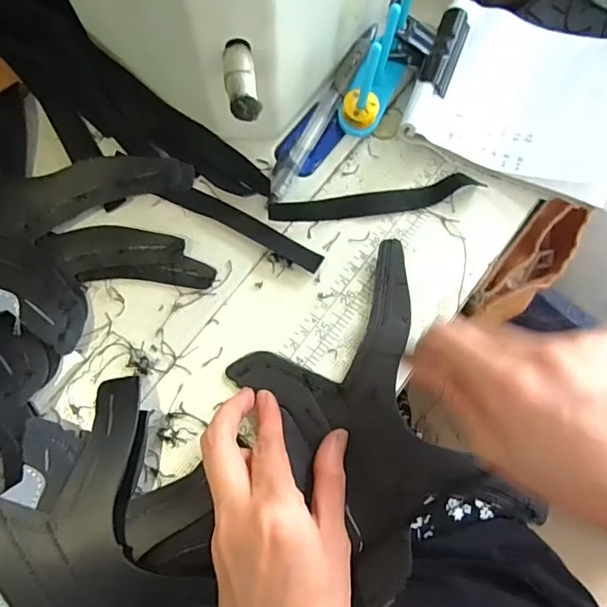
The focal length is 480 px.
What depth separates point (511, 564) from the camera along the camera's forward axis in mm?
379

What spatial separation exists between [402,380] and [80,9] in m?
0.276

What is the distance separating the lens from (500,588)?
35.3 centimetres

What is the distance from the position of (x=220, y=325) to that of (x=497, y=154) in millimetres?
201

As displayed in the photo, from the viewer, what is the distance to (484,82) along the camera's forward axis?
1.015 feet

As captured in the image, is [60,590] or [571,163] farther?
[571,163]

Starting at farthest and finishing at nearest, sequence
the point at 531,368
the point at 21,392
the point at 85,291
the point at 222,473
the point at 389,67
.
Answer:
the point at 389,67 → the point at 85,291 → the point at 21,392 → the point at 222,473 → the point at 531,368

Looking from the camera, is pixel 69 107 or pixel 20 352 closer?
pixel 20 352

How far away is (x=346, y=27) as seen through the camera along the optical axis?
0.976ft

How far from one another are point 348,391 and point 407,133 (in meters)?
0.163

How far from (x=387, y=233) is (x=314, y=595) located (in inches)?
7.95

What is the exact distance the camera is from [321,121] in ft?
1.027

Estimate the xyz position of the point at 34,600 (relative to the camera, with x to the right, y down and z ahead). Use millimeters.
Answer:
(-125, 139, 224)

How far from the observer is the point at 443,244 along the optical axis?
29.5 cm

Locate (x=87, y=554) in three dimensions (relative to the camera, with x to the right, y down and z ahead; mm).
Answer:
(-103, 121, 232)

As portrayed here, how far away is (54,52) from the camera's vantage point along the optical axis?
12.41 inches

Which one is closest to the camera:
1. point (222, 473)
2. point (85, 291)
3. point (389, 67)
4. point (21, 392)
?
point (222, 473)

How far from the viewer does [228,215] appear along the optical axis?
0.305 m

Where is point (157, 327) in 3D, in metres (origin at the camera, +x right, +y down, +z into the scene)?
(-0.085, 0.015, 0.288)

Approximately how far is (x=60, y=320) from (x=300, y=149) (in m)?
0.172

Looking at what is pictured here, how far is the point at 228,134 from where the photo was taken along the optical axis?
1.008ft

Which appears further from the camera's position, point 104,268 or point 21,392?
point 104,268

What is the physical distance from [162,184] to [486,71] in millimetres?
215
